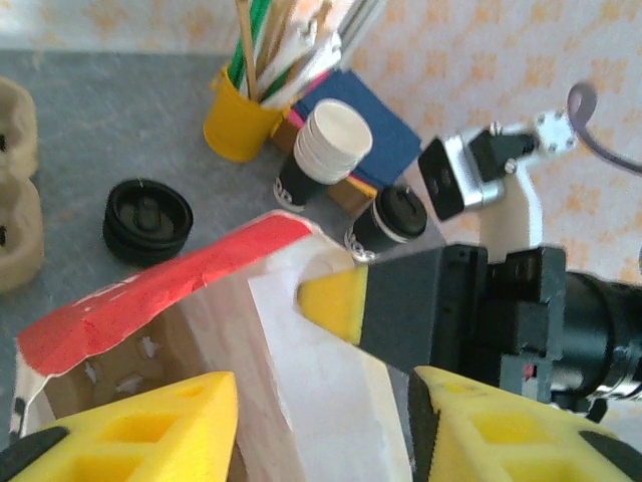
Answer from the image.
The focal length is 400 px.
Looking from the camera, should the label 'the brown pulp cup carrier located at x=21, y=213 is on the left of the black lid located at x=147, y=216' be rejected?

no

Would pushing the brown pulp cup carrier located at x=21, y=213 away from the black lid located at x=147, y=216 send it rightward in this image?

no

